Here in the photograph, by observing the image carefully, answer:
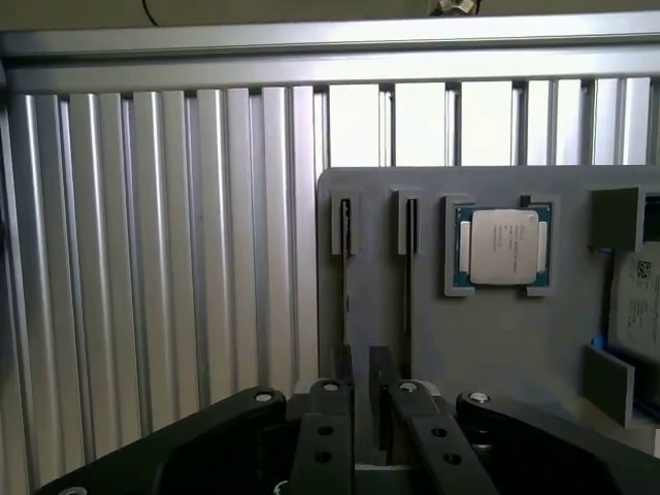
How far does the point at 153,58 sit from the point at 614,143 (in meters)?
0.287

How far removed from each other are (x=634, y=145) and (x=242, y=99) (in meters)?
0.239

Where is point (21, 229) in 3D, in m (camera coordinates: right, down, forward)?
(-0.199, -0.015, 0.260)

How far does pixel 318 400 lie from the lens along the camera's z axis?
106 millimetres

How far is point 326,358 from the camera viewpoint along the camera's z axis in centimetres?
25.7

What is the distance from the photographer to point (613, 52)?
0.238 m

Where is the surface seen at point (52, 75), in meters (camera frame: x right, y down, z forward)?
(-0.173, -0.110, 0.251)

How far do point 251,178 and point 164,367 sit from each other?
135 millimetres

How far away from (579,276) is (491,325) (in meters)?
0.059

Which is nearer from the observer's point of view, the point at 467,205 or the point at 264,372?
the point at 467,205

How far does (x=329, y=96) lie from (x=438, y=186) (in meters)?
0.085

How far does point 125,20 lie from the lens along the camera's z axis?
0.255 metres

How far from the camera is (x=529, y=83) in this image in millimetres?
241

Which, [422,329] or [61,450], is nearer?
[422,329]

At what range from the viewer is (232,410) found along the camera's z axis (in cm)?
9.7

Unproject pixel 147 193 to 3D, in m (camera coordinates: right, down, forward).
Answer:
(-0.114, -0.037, 0.255)

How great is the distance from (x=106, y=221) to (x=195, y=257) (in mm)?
62

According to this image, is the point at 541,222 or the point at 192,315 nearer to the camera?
the point at 541,222

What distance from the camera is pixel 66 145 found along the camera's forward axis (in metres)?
0.254

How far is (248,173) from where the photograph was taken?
0.252 m

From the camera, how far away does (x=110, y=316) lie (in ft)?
0.863
